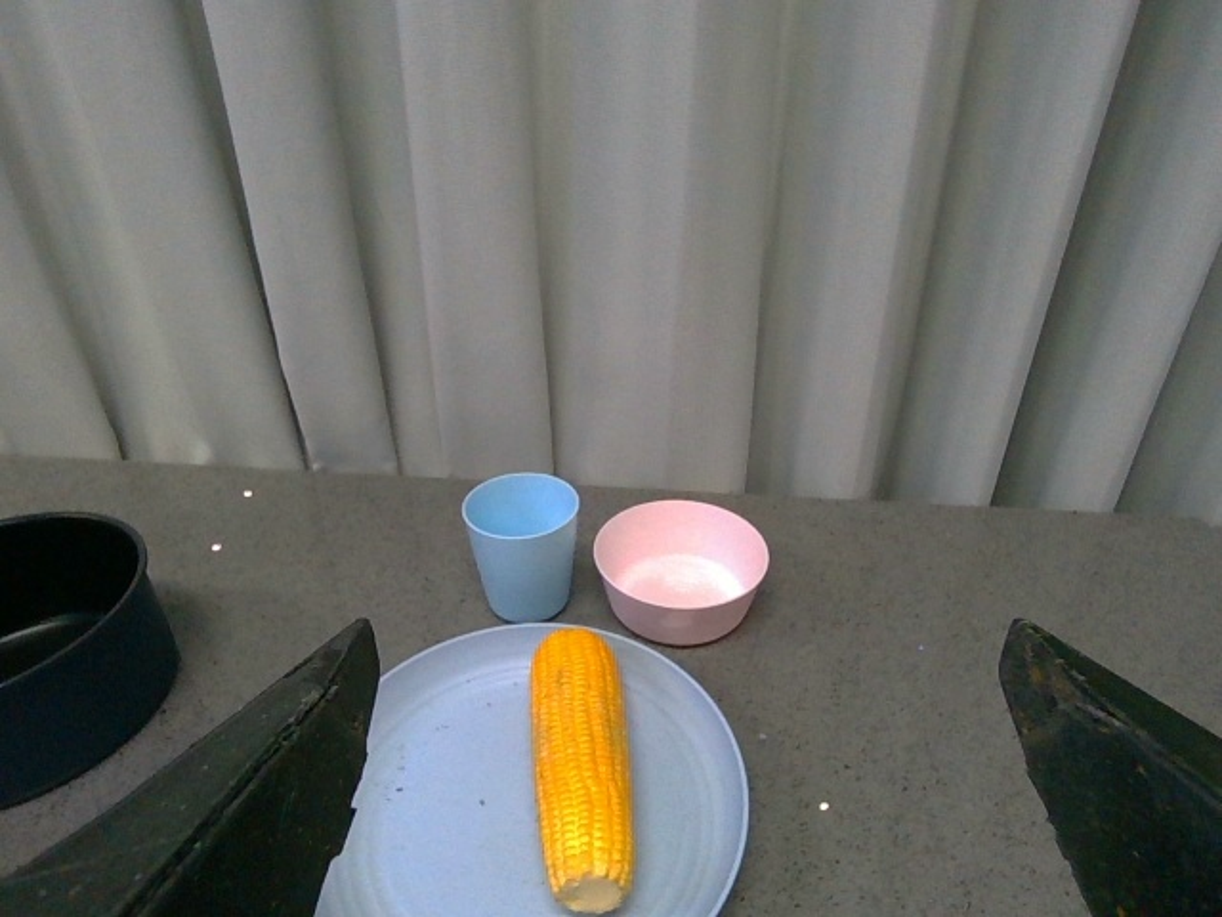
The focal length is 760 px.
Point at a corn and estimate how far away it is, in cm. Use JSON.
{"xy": [583, 772], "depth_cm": 36.7}
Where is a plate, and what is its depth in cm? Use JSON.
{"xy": [443, 839], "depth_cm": 38.5}
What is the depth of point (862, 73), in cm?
50.7
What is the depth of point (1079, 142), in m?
0.508
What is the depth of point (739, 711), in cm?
46.2
